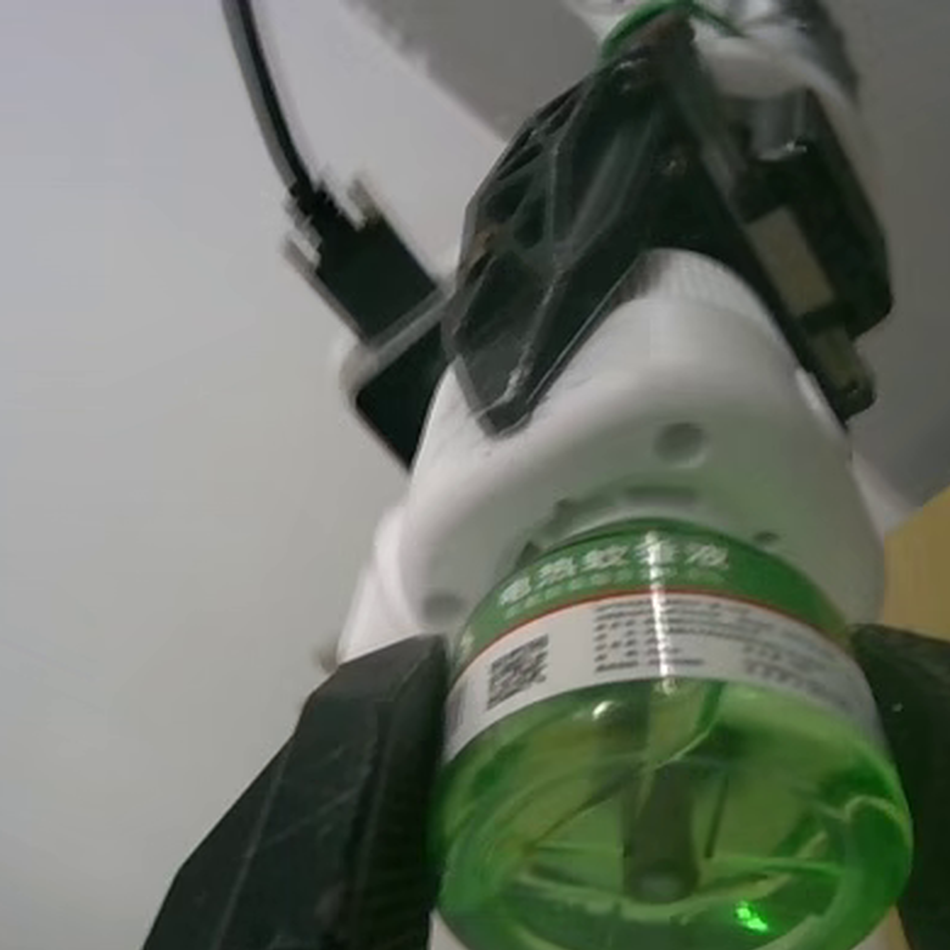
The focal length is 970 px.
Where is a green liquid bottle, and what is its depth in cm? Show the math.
Location: (602, 719)
Edges: (446, 763), (890, 763)
Span in the image = 890 − 446 = 444 px
True span ≈ 3.5 cm
Distance from the camera = focal length × true span ÷ span in the image = 970 × 3.5 ÷ 444 = 7.6 cm
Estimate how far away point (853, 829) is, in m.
0.08
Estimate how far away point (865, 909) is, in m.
0.08
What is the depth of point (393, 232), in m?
0.19
